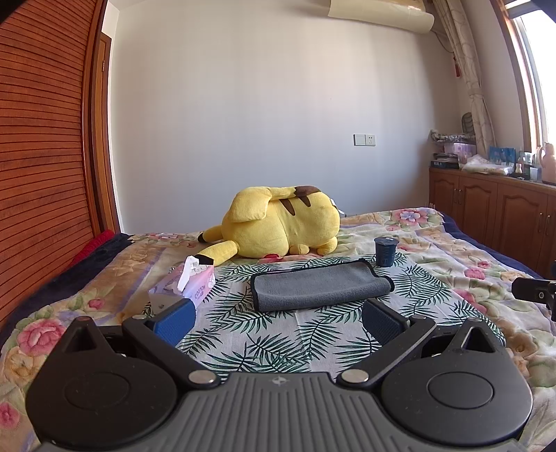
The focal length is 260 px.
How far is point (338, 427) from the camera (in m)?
0.043
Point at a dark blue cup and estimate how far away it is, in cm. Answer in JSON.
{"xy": [385, 245], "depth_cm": 62.4}
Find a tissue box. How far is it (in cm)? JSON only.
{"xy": [165, 294], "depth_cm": 45.3}
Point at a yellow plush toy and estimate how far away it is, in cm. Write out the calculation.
Position in the image: (265, 220)
Opposite edges: (263, 187), (270, 254)
Span in pixels = sqrt((270 - 263)**2 + (254 - 187)**2) = 67 px
Real span ~ 21.3 cm
Distance = focal length * real span / span in pixels = 260 * 21.3 / 67 = 82.7 cm
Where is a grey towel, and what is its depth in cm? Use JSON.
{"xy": [305, 280], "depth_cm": 59.0}
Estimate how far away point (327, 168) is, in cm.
176.7
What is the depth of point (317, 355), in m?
0.356
